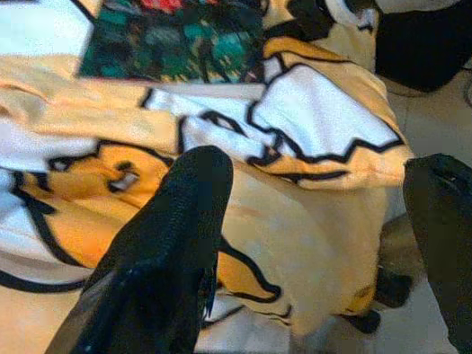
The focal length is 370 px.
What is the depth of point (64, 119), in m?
0.216
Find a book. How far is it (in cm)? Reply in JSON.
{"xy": [171, 32], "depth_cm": 29.0}
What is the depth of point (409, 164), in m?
0.103
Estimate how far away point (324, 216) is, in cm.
26.1
